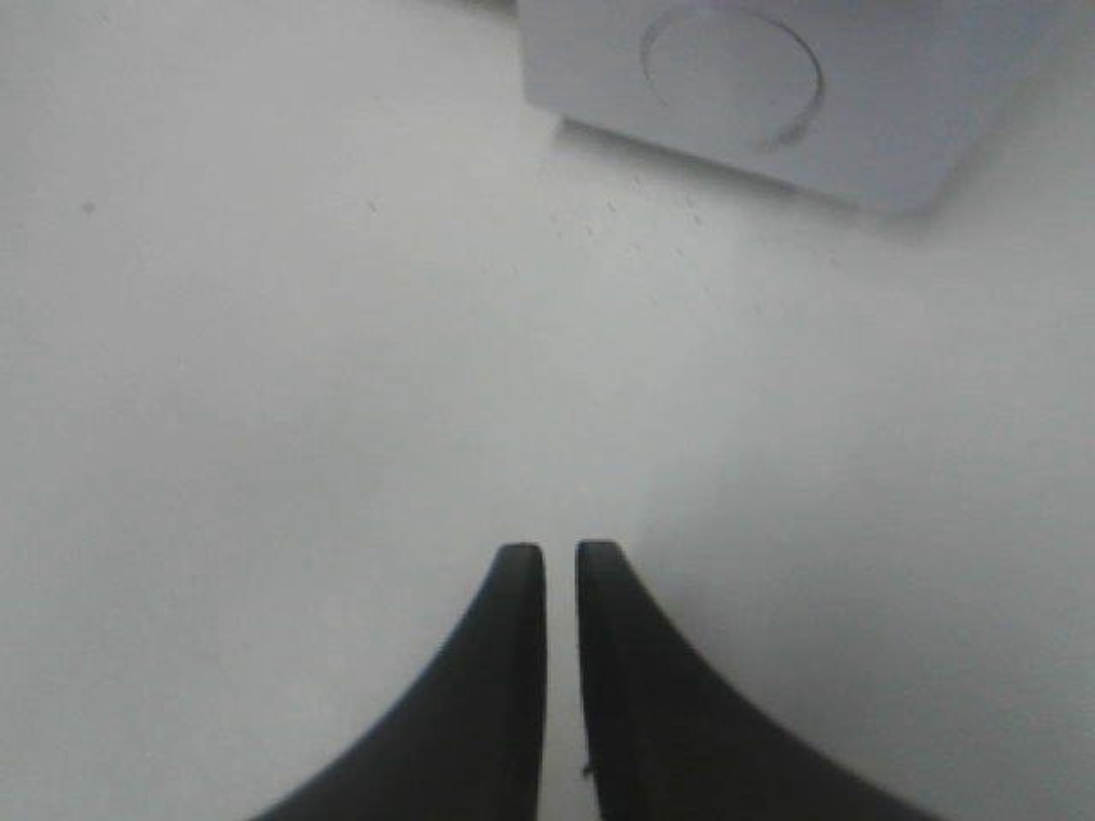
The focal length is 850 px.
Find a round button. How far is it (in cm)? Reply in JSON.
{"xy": [736, 76], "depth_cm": 15.6}
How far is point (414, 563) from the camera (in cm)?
17.0
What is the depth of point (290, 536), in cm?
17.2
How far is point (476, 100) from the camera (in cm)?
20.8
